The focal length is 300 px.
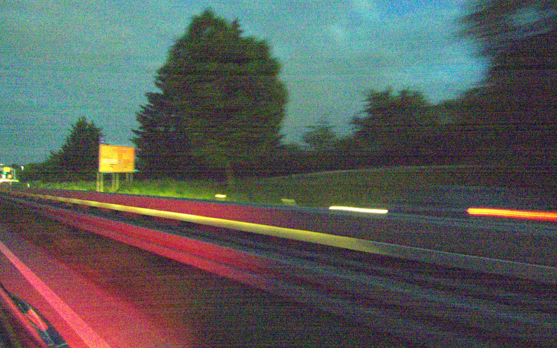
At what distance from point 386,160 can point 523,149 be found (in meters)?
11.1

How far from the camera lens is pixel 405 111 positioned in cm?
3639

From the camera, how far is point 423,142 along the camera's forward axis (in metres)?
20.9

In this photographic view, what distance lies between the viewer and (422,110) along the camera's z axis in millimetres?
38498

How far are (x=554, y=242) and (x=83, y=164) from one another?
70564mm

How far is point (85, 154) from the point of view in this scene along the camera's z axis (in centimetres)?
6070

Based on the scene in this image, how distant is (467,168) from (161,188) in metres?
26.9

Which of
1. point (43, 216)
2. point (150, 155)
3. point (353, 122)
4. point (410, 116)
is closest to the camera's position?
point (43, 216)

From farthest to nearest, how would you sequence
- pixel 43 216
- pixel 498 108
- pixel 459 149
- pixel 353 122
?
pixel 353 122
pixel 459 149
pixel 498 108
pixel 43 216

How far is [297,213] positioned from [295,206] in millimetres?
3481

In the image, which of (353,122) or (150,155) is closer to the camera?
(150,155)

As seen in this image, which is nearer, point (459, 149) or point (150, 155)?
point (459, 149)

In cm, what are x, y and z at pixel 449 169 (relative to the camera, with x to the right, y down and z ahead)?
(953, -24, 1664)

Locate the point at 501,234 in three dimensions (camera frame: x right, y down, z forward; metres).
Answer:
(4.66, 1.23, 6.30)

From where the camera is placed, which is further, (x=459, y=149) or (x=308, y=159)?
(x=308, y=159)

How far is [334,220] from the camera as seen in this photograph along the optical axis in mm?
12438

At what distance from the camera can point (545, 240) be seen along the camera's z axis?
583cm

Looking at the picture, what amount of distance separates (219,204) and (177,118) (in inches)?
1092

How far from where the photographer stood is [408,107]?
125ft

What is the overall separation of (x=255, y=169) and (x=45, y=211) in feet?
77.9

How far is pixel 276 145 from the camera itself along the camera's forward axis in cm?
3296

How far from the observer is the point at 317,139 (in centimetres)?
2690

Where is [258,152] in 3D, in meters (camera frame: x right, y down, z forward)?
(-1.54, -1.57, 22.62)
